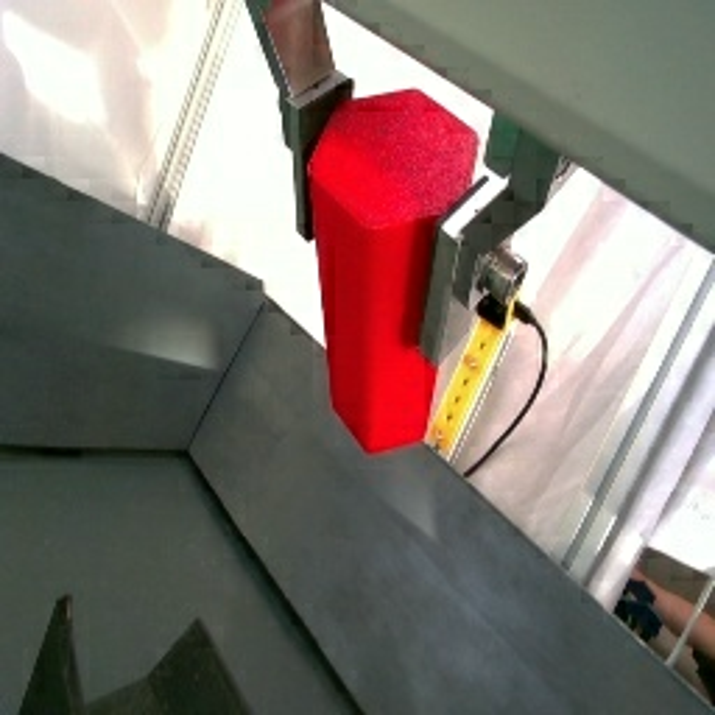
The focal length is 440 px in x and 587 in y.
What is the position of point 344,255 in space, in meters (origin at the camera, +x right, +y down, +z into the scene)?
(-0.001, -0.022, 0.124)

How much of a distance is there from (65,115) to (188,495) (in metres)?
0.683

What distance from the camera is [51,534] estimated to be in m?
0.338

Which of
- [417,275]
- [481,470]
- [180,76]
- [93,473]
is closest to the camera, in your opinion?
[417,275]

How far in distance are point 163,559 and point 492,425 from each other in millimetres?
400

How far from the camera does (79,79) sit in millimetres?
818

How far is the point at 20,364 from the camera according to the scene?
0.387 meters

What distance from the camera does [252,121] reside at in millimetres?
888

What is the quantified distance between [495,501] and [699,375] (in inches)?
9.26

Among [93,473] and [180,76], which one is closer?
[93,473]

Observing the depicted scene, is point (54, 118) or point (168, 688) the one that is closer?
point (168, 688)

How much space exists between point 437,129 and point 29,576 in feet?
1.135

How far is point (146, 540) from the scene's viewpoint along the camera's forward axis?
1.276 ft

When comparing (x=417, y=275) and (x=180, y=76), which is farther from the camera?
(x=180, y=76)

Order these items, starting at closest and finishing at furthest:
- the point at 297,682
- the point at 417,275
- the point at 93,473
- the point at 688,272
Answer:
the point at 417,275 < the point at 297,682 < the point at 93,473 < the point at 688,272

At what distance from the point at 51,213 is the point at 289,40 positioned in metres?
0.420

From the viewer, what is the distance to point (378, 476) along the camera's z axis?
1.591 ft

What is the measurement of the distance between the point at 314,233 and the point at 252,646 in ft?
1.035

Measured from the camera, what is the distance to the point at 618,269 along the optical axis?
0.505 m

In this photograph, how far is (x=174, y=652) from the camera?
292 mm

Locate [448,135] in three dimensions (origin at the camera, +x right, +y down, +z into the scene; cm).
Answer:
(2.9, -4.9, 12.8)

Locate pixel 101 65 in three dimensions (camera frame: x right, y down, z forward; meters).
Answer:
(-0.477, -0.428, 0.837)

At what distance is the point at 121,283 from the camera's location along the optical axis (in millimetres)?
480
